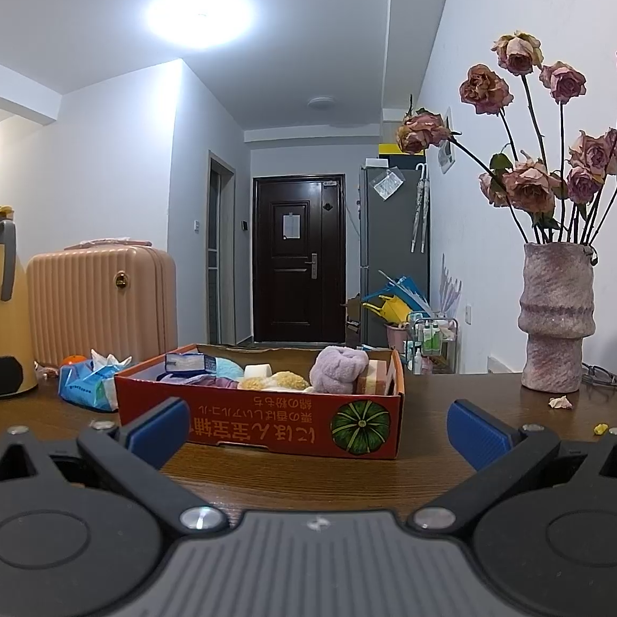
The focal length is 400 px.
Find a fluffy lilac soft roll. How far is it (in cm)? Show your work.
Location: (338, 369)
Edge pixels: (313, 365), (359, 376)
Apparent size = √((359 − 313)² + (376 − 365)²) = 47 px
Physical size ≈ 5.2 cm
Distance from the camera = focal length × physical size / apparent size = 400 × 5.2 / 47 = 44.3 cm
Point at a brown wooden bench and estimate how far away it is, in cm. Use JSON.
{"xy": [425, 479], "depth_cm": 33.6}
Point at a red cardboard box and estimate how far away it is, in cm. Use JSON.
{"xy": [260, 423], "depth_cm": 39.4}
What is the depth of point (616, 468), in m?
0.067
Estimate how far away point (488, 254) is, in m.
1.592
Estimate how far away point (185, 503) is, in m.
0.059
